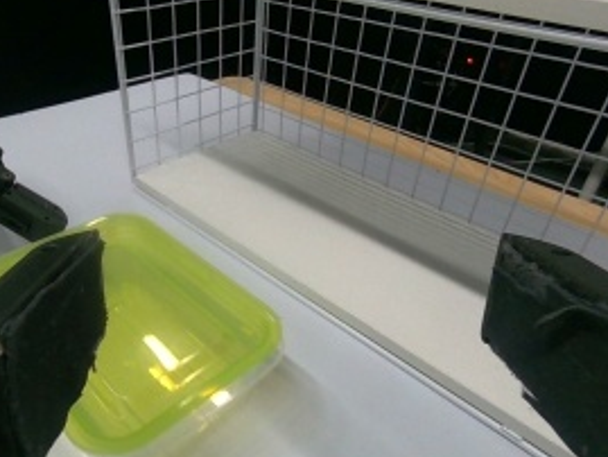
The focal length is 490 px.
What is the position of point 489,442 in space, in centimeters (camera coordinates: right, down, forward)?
(9.3, 10.8, 25.9)

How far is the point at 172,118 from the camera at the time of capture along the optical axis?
547mm

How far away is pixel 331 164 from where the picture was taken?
1.554 feet

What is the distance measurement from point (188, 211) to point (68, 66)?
0.57 metres

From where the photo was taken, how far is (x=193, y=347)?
280mm

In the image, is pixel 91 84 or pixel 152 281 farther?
pixel 91 84

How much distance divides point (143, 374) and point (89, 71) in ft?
2.34

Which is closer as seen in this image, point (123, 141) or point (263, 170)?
point (263, 170)

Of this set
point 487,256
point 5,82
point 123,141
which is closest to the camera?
point 487,256

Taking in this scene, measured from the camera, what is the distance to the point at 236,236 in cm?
36.2

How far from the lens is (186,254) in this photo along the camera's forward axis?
11.27 inches

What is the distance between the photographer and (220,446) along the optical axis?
23.6 cm

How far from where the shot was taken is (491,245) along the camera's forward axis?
38.5 centimetres

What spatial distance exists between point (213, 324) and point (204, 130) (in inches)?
11.43

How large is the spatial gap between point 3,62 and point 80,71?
0.400ft

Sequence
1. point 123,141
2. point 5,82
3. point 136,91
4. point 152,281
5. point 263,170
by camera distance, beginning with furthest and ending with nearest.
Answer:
point 5,82 → point 136,91 → point 123,141 → point 263,170 → point 152,281

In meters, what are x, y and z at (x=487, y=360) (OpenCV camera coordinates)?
(0.101, 0.074, 0.287)

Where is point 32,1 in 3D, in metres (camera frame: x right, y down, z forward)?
(-0.415, -0.349, 0.711)

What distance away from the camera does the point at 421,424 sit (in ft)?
0.86

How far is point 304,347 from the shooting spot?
0.974ft

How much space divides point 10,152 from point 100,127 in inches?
3.96

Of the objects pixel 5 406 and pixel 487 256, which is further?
pixel 487 256

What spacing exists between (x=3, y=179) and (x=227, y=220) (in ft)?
0.52
